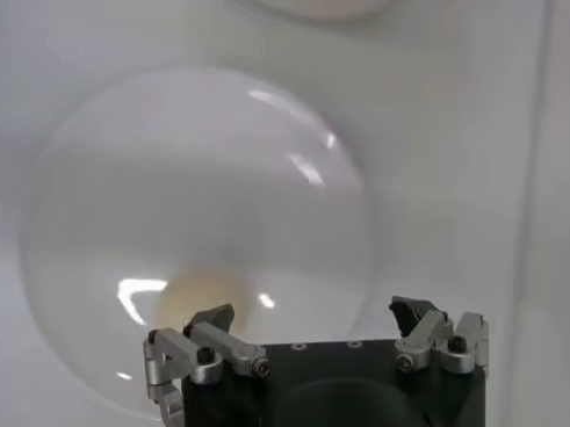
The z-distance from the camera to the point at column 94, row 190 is 36.4 cm.
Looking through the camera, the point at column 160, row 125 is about 37.3 cm away.
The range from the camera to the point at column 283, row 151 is 39.6 cm.
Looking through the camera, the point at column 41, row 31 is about 36.0 cm away.
